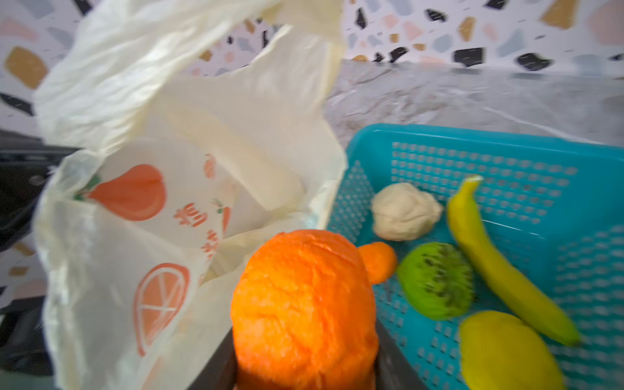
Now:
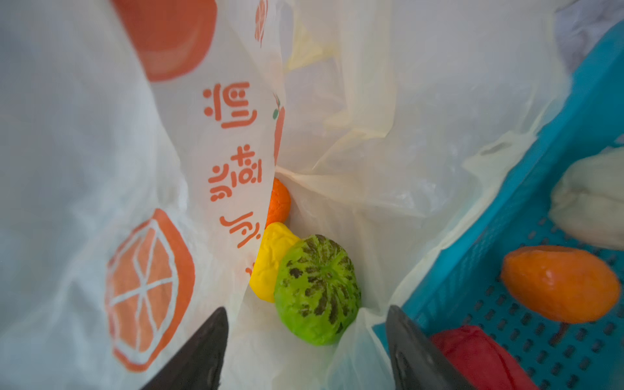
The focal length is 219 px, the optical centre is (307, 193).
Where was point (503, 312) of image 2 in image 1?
hidden
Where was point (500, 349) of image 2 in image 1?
hidden
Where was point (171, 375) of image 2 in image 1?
on the gripper
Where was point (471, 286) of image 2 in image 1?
hidden
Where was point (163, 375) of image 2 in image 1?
on the gripper
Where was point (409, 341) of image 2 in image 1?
on the gripper
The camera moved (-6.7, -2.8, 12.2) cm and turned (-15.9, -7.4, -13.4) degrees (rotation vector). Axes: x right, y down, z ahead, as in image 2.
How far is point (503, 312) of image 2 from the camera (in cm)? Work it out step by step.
In image 1: hidden, so can't triangulate
Depth ≈ 17.6 cm
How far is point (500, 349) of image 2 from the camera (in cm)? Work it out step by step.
In image 1: hidden, so can't triangulate
Depth ≈ 13.2 cm
